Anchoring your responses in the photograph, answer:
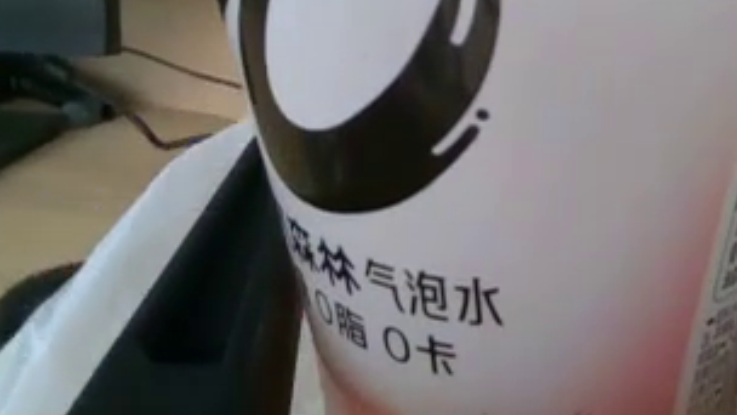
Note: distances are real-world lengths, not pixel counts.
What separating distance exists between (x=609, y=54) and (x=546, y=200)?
0.014 meters

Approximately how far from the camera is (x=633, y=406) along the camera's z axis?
81mm

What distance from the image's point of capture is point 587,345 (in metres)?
0.076

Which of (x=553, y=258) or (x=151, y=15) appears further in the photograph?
(x=151, y=15)

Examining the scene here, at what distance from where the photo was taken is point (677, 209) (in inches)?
2.72

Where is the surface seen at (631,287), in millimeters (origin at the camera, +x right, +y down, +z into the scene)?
(25, 8, 73)

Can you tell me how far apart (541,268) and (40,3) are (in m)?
0.509

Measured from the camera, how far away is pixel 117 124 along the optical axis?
2.242 ft

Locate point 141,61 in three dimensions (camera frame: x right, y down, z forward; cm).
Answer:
(-19.9, -13.0, 72.3)

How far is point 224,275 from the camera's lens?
0.317 ft

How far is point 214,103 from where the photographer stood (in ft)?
2.240

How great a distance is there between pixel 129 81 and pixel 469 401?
69.2cm

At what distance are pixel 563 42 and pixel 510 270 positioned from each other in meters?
0.022

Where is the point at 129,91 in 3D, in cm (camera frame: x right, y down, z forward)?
(-21.0, -10.4, 72.6)

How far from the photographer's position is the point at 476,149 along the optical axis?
67mm

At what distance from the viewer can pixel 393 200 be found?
0.074 m

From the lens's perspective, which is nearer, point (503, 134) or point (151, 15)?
point (503, 134)

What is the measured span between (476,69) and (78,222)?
1.661ft

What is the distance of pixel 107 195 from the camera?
1.848 feet

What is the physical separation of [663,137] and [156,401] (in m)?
0.053
